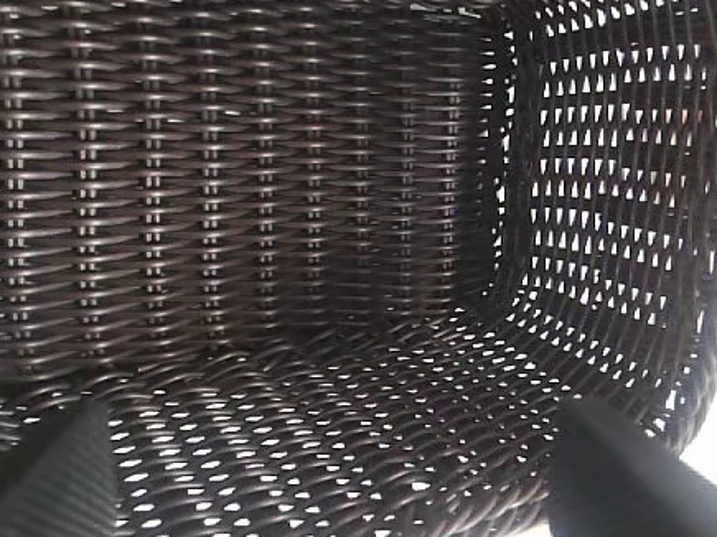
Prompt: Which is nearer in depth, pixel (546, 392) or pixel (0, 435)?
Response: That's pixel (0, 435).

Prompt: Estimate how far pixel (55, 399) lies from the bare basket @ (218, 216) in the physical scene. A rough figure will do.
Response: Estimated: 8 cm.

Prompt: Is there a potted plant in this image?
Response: no

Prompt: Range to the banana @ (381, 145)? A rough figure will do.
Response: I can't tell, because I don't see any banana.

